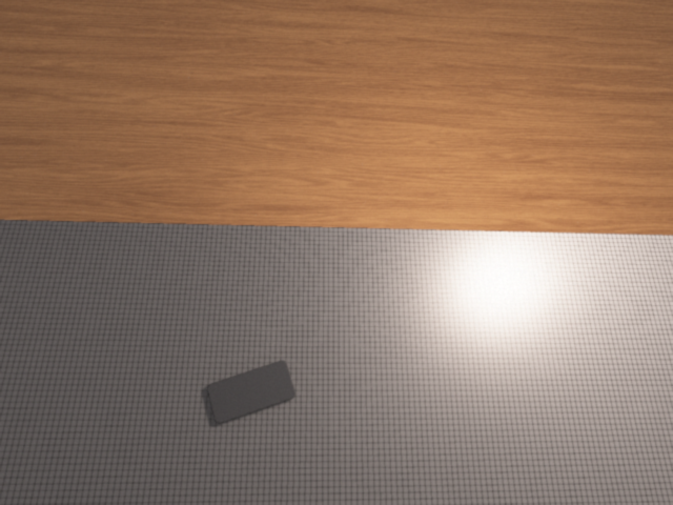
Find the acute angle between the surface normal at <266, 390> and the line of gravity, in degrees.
Approx. 0 deg.
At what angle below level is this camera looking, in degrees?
Approx. 69 deg.
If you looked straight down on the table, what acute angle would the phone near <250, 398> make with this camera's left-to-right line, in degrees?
Approx. 19 deg.
